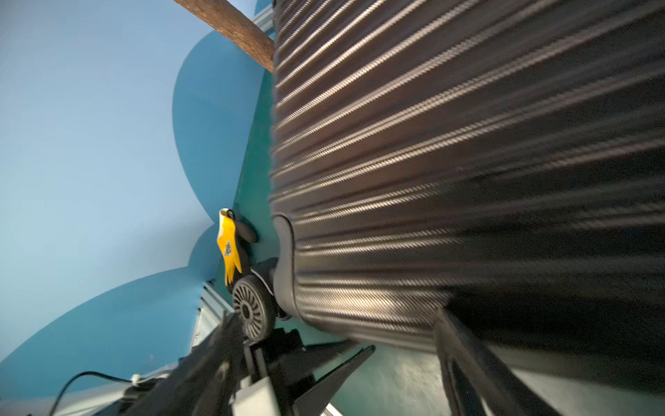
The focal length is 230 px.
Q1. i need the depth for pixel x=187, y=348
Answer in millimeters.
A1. 712 mm

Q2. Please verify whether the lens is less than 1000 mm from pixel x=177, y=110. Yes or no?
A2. yes

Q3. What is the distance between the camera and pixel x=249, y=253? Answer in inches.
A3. 22.6 in

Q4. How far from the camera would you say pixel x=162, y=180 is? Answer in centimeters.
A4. 60.6 cm

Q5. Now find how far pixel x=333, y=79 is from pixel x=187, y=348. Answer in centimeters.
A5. 86.3 cm

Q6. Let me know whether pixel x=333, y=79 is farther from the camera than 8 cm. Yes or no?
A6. yes

